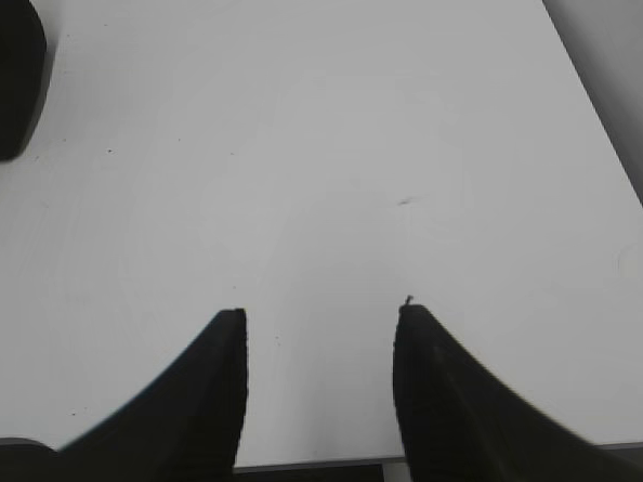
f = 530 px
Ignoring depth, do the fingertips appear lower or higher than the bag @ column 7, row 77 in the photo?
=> lower
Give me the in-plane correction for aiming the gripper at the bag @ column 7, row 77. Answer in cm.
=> 22.2 cm left and 2.1 cm up
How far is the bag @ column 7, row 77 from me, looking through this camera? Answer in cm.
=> 38.6 cm
